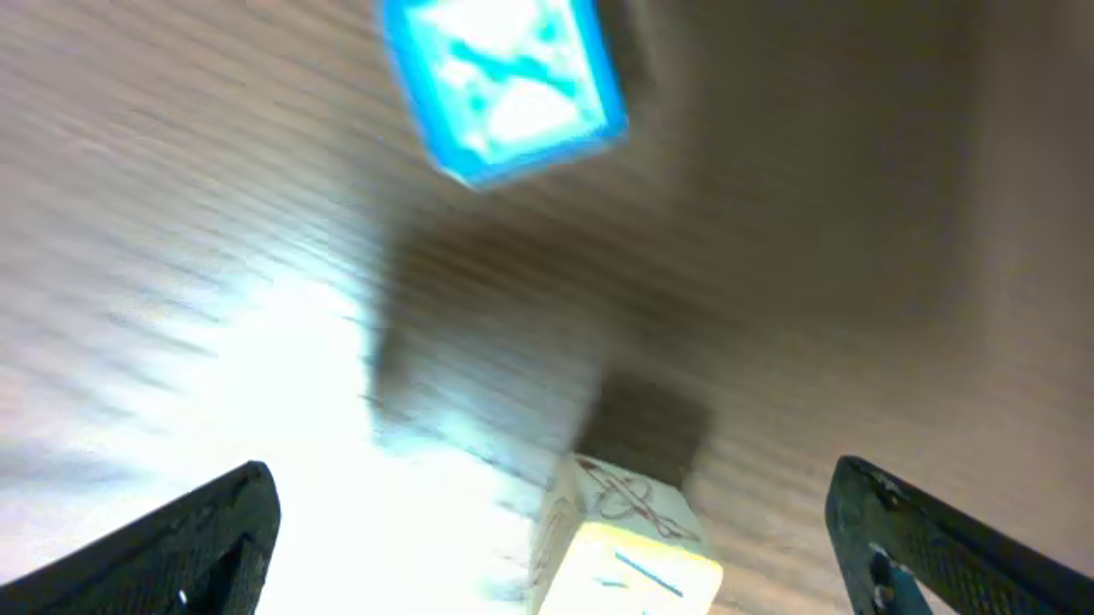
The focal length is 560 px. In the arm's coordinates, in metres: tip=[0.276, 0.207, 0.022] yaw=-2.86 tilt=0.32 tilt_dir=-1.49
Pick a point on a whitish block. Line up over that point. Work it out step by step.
Whitish block: at (624, 533)
Where the gripper would land: (532, 439)
Gap right in the picture ≈ 0.016 m
Gap up in the picture ≈ -0.008 m
Picture right, in the arm's axes = (cos(yaw), sin(yaw)) = (cos(-2.86), sin(-2.86)) = (-0.961, -0.278)
Picture up, in the arm's axes = (-sin(yaw), cos(yaw)) = (0.278, -0.961)
Move = gap right × picture right + gap up × picture up = 0.016 × (-0.961, -0.278) + (-0.008) × (0.278, -0.961) = (-0.018, 0.003) m
New position = tip + move = (0.276, 0.207) + (-0.018, 0.003) = (0.258, 0.210) m
Distance to move = √((-0.018)² + 0.003²) = 0.018 m
Lined up already (within 0.02 m)? 0.018 < 0.02, so yes
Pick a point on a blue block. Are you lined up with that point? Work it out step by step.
Blue block: at (505, 86)
Where the gripper would land: (532, 439)
Gap right in the picture ≈ -0.006 m
Gap up in the picture ≈ 0.069 m
Picture right, in the arm's axes = (cos(yaw), sin(yaw)) = (cos(-2.86), sin(-2.86)) = (-0.961, -0.278)
Picture up, in the arm's axes = (-sin(yaw), cos(yaw)) = (0.278, -0.961)
Move = gap right × picture right + gap up × picture up = -0.006 × (-0.961, -0.278) + 0.069 × (0.278, -0.961) = (0.025, -0.065) m
New position = tip + move = (0.276, 0.207) + (0.025, -0.065) = (0.301, 0.142) m
Distance to move = √(0.025² + (-0.065)²) = 0.070 m
Lined up (within 0.02 m)? 0.070 ≥ 0.02, so no
